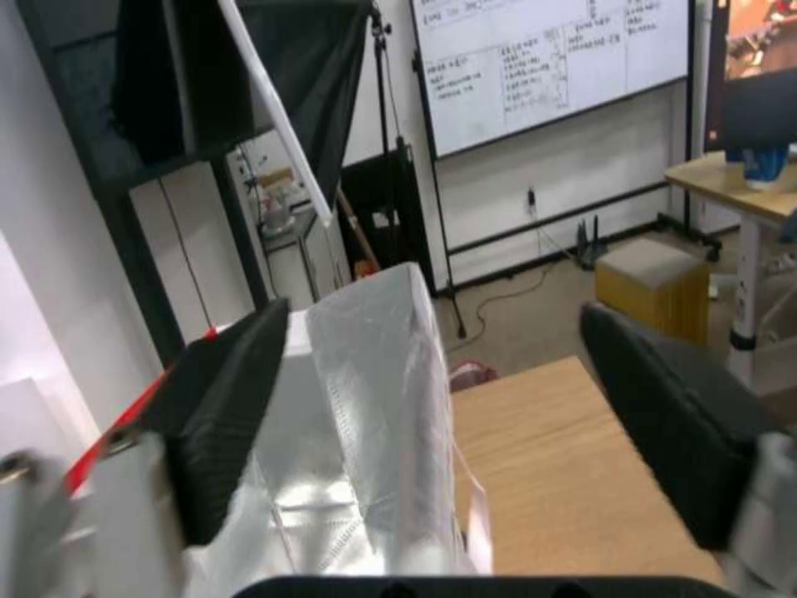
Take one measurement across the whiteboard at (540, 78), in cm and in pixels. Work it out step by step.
Actual span ~ 148.4 cm
Endpoints: (424, 78), (681, 78)
Span in pixels = 681 - 424 = 257 px
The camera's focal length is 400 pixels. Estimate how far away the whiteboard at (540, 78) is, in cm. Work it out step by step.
Distance = focal length * actual span / span in pixels = 400 * 148.4 / 257 = 231.0 cm
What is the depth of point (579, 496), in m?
0.48
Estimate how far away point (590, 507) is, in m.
0.47
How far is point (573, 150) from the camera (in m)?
2.67
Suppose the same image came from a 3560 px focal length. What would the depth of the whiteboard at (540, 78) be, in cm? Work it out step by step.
Distance = focal length * actual span / span in pixels = 3560 * 148.4 / 257 = 2055.7 cm
